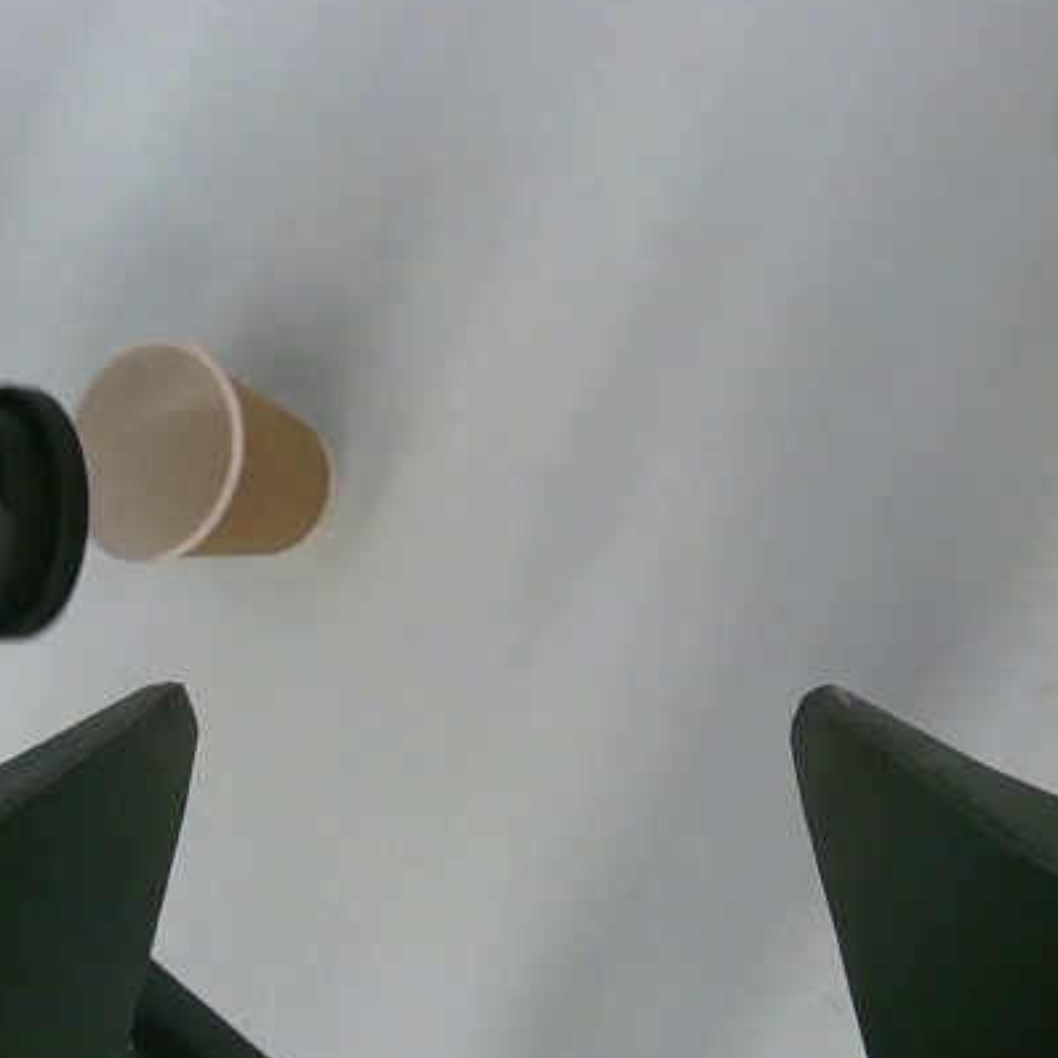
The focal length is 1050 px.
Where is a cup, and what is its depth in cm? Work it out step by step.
Location: (201, 467)
Edge pixels: (198, 349), (211, 551)
Span in pixels = √((211 − 198)² + (551 − 349)²) = 202 px
Actual span ≈ 7.8 cm
Depth = focal length × actual span / span in pixels = 1050 × 7.8 / 202 = 40.5 cm
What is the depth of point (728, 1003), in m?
0.389
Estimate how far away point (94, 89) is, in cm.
56.5
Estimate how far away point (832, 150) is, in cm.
39.9
